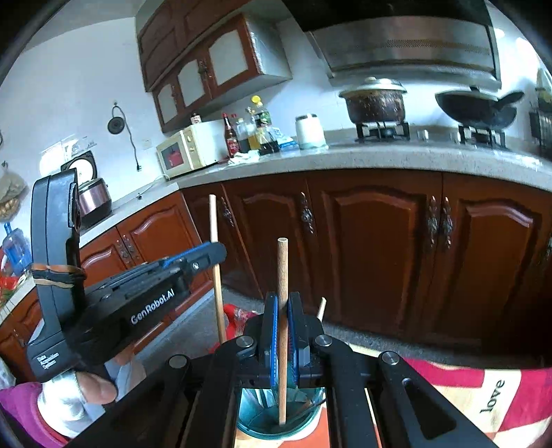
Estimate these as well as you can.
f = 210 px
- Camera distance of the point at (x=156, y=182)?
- 145 centimeters
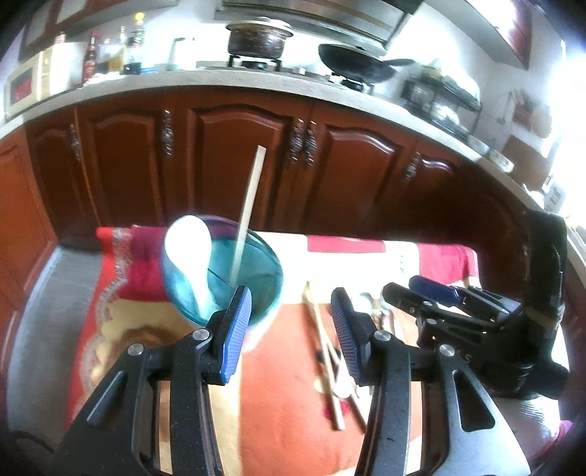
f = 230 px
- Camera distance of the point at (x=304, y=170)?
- 71 centimeters
